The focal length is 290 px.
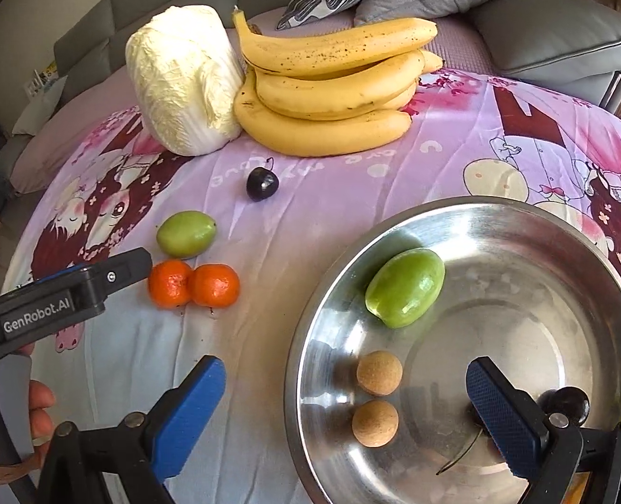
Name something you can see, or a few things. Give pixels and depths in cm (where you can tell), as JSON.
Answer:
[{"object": "steel bowl", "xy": [599, 280]}, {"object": "dark cherry", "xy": [262, 185], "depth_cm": 23.7}, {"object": "green fruit", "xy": [406, 288], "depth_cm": 15.2}, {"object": "napa cabbage", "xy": [184, 76], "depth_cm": 20.0}]

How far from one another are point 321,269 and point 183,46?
0.712ft

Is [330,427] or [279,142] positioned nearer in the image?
[330,427]

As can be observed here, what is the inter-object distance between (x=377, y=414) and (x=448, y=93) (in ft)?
1.121

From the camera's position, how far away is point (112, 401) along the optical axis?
0.602 ft

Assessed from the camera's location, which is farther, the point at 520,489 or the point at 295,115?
the point at 295,115

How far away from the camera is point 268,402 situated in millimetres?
163

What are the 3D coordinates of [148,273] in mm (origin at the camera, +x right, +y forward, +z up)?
(-101, 161, -11)

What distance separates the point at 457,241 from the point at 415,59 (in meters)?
0.181

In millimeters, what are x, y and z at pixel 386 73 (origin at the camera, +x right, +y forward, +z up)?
(62, 217, 160)

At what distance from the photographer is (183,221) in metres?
0.218

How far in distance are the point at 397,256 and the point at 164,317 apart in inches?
7.28

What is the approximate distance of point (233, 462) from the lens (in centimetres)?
14.6

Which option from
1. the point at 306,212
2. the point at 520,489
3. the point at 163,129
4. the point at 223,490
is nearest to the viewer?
the point at 520,489

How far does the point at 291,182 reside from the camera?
0.829 feet

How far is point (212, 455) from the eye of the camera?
0.150 m

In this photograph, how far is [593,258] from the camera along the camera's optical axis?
127 millimetres

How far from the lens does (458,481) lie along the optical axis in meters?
0.114
